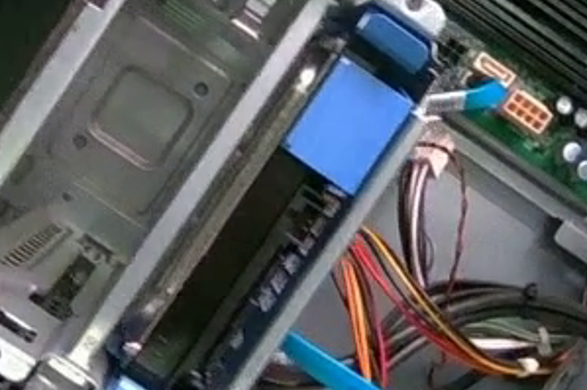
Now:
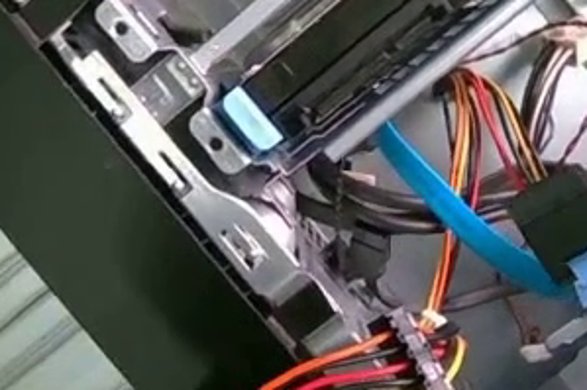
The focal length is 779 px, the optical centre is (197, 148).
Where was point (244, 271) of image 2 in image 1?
out of view
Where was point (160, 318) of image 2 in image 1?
out of view
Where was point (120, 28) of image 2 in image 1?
out of view
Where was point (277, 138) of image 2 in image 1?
out of view
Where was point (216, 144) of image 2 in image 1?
out of view
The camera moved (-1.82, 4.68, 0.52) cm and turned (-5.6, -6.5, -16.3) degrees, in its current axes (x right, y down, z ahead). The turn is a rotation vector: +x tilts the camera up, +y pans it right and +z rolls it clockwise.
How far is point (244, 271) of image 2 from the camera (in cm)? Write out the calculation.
In image 1: out of view, so can't triangulate
Depth by eye ≈ 18.1 cm
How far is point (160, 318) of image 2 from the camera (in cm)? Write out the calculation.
In image 1: out of view, so can't triangulate
Depth by eye ≈ 18.1 cm
